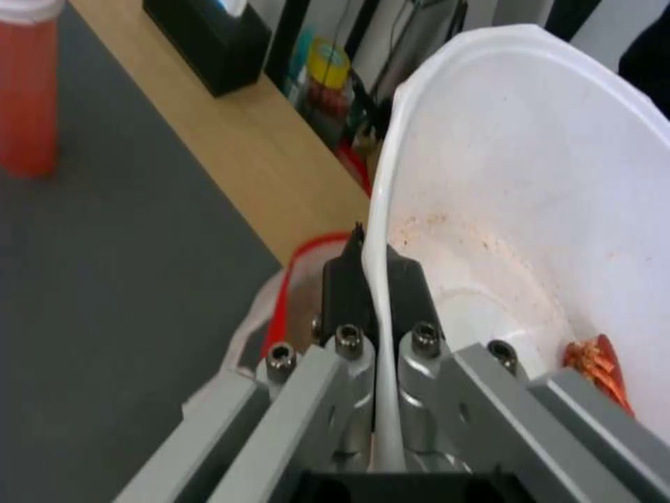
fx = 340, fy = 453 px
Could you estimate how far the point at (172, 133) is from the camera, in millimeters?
547 millimeters
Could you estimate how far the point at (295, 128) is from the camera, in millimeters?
717 millimeters
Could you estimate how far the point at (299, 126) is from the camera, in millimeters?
727 millimeters
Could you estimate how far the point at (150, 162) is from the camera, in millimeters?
503 millimeters
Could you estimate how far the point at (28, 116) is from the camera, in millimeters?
358 millimeters
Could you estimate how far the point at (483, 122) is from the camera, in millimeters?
184 millimeters
